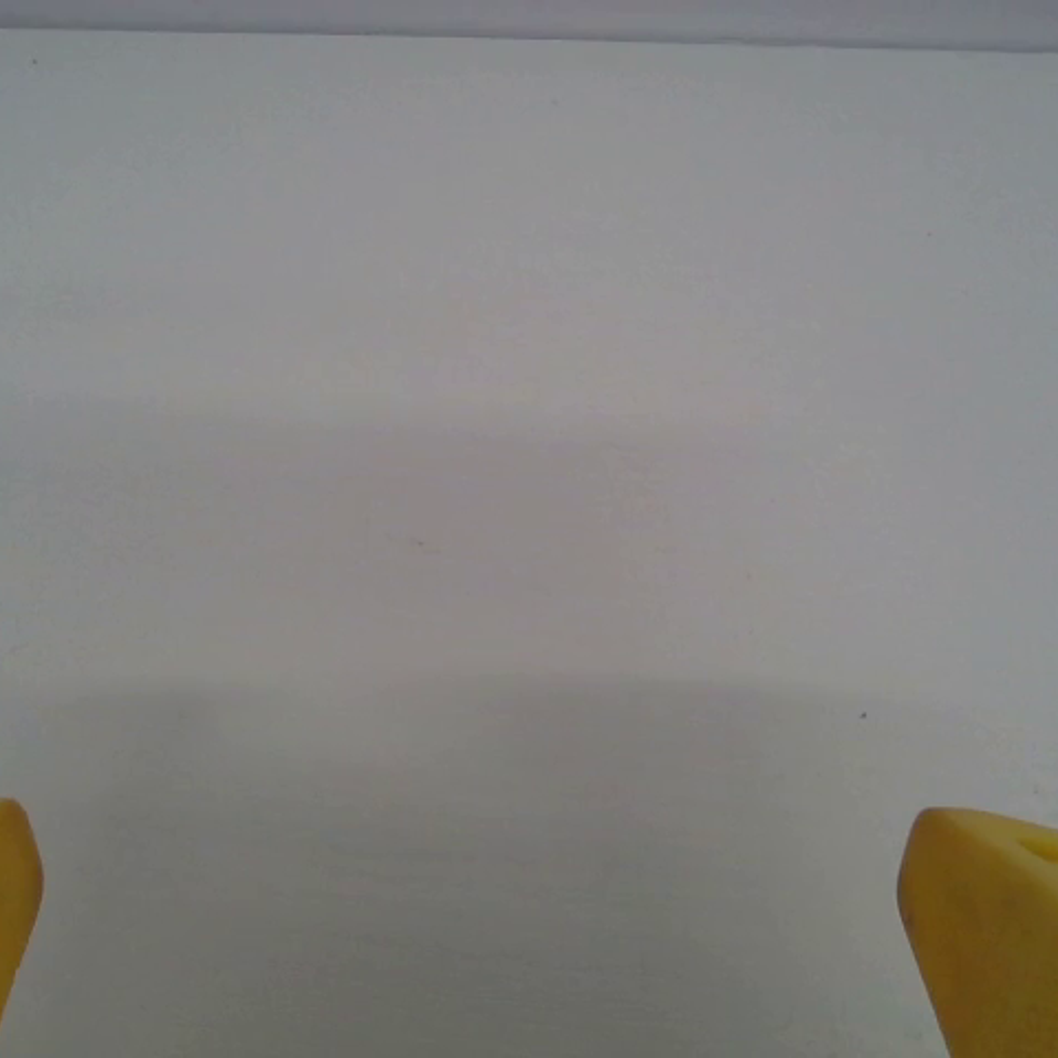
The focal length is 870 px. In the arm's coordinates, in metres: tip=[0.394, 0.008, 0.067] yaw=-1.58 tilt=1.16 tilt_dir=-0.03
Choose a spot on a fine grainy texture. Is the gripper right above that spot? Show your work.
Fine grainy texture: pixel (406, 483)
Going straight down, the gripper lands at: (472, 983)
Gap right in the image ≈ -0.017 m
Gap up in the image ≈ 0.106 m
Image right, in the arm's axes = (cos(yaw), sin(yaw)) = (cos(-1.58), sin(-1.58)) = (-0.009, -1.000)
Image up, in the arm's axes = (-sin(yaw), cos(yaw)) = (1.000, -0.009)
Move = gap right · image right + gap up · image up = -0.017 · (-0.009, -1.000) + 0.106 · (1.000, -0.009) = (0.106, 0.016) m
Target = tip + move = (0.394, 0.008) + (0.106, 0.016) = (0.500, 0.024) m
Distance to move = √(0.106² + 0.016²) = 0.107 m
Lined up (within 0.02 m)? 0.107 ≥ 0.02, so no
